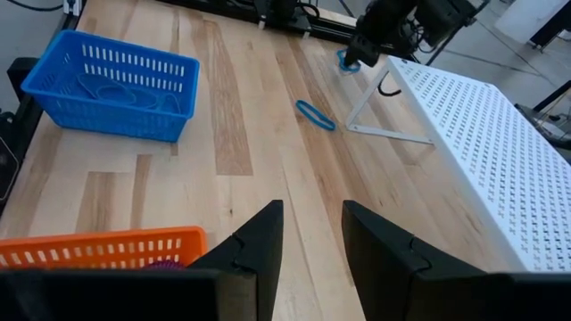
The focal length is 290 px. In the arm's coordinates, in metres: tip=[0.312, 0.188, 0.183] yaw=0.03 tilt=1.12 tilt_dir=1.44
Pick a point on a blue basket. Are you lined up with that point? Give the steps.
Blue basket: at (111, 85)
Spot straight below the gripper: below the picture
Offset right in the picture ≈ -0.190 m
Offset up in the picture ≈ 0.265 m
Picture right, in the arm's axes = (cos(yaw), sin(yaw)) = (cos(0.03), sin(0.03)) = (1.000, 0.030)
Picture up, in the arm's axes = (-sin(yaw), cos(yaw)) = (-0.030, 1.000)
Move = offset right × picture right + offset up × picture up = -0.190 × (1.000, 0.030) + 0.265 × (-0.030, 1.000) = (-0.198, 0.259) m
New position = tip + move = (0.312, 0.188) + (-0.198, 0.259) = (0.114, 0.447) m
Distance to move = √((-0.198)² + 0.259²) = 0.326 m
Lined up (within 0.02 m)? 0.326 ≥ 0.02, so no
